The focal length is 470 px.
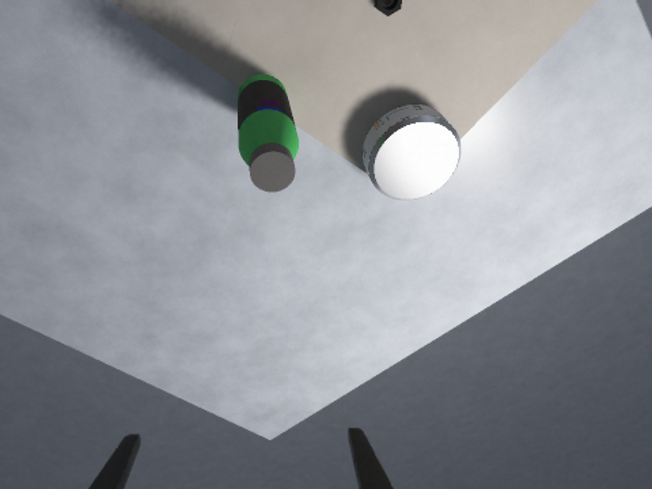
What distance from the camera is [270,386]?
0.659m

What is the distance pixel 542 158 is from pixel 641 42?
4.77 inches

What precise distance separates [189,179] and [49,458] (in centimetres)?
240.1

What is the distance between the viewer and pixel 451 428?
2534 mm

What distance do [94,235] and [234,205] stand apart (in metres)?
0.148

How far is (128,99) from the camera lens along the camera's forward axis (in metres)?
0.387

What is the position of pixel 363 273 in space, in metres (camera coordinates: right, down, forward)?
(0.043, 0.034, 0.554)

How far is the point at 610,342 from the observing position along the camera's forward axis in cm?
225.6

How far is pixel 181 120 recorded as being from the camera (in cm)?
40.6

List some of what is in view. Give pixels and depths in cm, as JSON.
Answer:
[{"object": "bottle", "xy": [266, 132], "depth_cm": 31.4}, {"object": "can", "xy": [410, 152], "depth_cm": 42.4}]

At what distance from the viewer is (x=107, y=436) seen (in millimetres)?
2148

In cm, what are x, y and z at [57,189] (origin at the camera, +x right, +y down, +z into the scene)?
(-25.5, -5.3, 42.6)

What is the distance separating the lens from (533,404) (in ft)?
8.181

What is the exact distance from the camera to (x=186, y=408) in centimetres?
210.1

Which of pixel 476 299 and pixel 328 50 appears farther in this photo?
pixel 476 299

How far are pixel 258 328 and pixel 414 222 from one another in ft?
0.756
